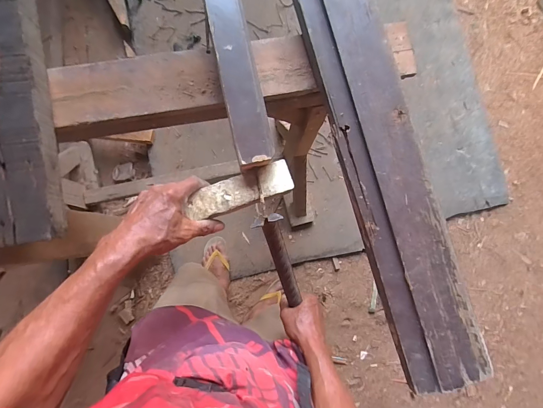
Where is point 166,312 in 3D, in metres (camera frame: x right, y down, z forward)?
(-0.194, 0.200, 0.559)

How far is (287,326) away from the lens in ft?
1.868

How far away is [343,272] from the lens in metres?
1.282

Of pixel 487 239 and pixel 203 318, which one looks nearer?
pixel 203 318

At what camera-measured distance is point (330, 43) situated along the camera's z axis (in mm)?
518

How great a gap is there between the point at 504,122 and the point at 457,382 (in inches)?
48.63

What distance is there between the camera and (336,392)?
46.0cm

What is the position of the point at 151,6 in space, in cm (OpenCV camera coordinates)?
(-52.0, -85.3, 131.1)

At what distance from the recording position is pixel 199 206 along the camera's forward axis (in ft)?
1.448

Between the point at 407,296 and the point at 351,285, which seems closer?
the point at 407,296

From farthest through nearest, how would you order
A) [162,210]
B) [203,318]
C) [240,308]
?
1. [240,308]
2. [203,318]
3. [162,210]

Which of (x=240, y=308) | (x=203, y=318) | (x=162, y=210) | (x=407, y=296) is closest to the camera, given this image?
(x=162, y=210)

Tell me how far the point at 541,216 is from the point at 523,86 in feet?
1.823

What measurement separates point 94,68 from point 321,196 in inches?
36.79

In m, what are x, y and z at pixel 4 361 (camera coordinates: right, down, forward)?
(-0.250, 0.147, 0.285)

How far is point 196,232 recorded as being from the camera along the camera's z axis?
428mm

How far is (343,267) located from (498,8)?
4.181 feet

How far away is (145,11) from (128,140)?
57.6 centimetres

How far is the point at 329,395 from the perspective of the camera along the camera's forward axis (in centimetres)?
45.4

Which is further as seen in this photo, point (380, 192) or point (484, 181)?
point (484, 181)

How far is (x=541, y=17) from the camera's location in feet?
4.124

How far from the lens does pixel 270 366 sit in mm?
452

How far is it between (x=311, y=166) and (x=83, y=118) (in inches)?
35.56
